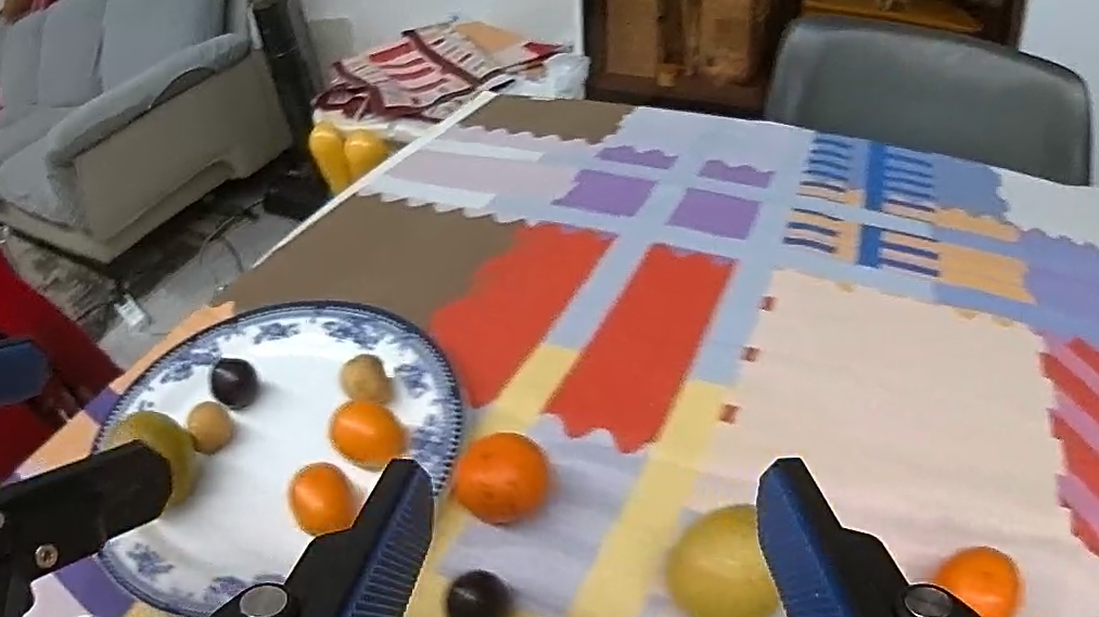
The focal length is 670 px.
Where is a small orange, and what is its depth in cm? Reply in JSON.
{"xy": [497, 481], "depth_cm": 26.4}
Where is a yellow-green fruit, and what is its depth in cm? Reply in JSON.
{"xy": [720, 585], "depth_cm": 21.6}
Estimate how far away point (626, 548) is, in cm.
26.9
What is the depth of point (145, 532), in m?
0.254
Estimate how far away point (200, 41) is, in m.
1.767
